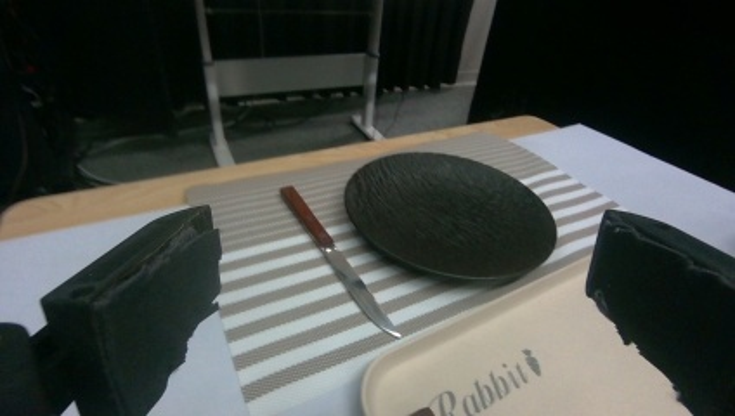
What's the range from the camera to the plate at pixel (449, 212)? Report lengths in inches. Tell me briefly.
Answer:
The distance from the camera to the plate at pixel (449, 212) is 15.4 inches.
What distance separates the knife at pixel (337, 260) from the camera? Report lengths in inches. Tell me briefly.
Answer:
Relative to the camera, the knife at pixel (337, 260) sits at a depth of 12.8 inches.
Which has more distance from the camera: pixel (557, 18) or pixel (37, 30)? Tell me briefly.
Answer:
Comparing pixel (37, 30) with pixel (557, 18), the object at greater depth is pixel (37, 30).
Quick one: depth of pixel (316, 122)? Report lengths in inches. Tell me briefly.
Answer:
Pixel (316, 122) sits 81.9 inches from the camera.
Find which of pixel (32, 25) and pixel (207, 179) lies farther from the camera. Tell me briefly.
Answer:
Seen from the camera, of pixel (32, 25) and pixel (207, 179) the further one is pixel (32, 25).
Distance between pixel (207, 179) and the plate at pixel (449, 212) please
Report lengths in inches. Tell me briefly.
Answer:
A string stretched from pixel (207, 179) to the plate at pixel (449, 212) would measure 11.3 inches.
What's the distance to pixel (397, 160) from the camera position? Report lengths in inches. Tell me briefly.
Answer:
The camera sees pixel (397, 160) at a depth of 17.5 inches.
